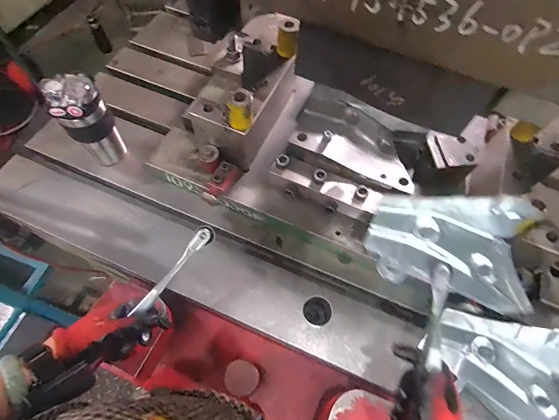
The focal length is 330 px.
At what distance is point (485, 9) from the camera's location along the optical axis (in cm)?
26.0

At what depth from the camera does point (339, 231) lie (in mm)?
598

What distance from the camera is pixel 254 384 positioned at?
54.1cm

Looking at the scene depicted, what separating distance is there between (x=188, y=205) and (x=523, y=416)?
64.2cm

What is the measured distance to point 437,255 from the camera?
1.444ft

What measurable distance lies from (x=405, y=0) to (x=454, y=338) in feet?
1.584

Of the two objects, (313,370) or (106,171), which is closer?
(313,370)

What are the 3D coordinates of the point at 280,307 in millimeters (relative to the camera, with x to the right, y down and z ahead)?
(3, 171, 576)

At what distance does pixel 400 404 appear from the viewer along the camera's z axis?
0.408m

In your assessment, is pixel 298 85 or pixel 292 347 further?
pixel 298 85

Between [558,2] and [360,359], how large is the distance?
507mm

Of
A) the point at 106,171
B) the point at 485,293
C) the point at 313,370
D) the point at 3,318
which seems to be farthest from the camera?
the point at 3,318

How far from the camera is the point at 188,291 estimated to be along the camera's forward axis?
0.553 metres

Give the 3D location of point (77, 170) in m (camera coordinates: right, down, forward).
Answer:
(-0.401, -0.078, 0.648)

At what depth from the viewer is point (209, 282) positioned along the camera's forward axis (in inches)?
22.25

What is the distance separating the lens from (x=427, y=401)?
36.8 centimetres

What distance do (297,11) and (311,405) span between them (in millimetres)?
575

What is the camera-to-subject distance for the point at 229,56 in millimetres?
729

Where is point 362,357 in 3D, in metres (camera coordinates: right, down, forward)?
(0.139, 0.246, 0.544)

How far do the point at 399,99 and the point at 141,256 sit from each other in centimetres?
52.4

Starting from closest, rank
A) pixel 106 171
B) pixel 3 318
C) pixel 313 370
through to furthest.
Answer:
pixel 313 370 → pixel 106 171 → pixel 3 318

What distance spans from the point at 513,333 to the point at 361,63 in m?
0.453

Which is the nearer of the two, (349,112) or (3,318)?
(349,112)
